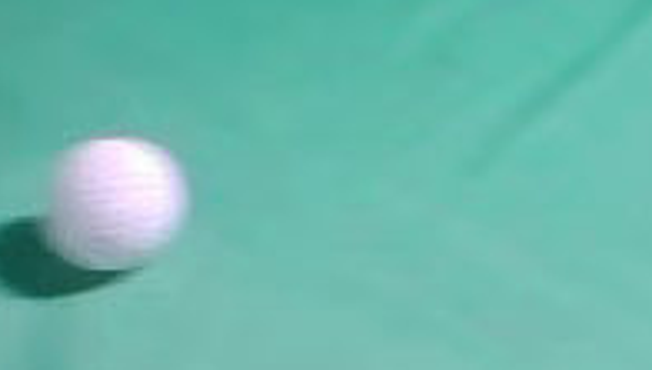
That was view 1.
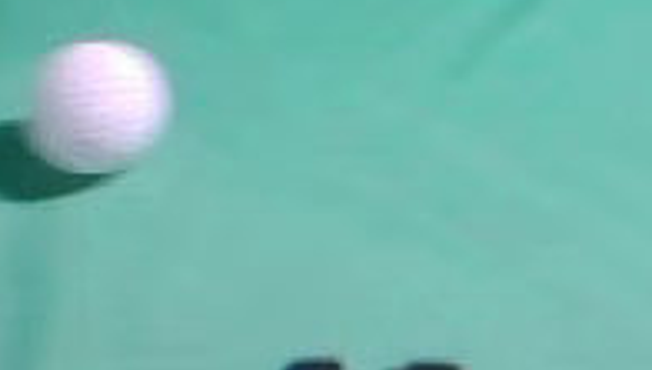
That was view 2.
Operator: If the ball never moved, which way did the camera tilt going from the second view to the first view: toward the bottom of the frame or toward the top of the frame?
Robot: toward the top of the frame
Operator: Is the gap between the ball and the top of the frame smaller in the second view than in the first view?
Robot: yes
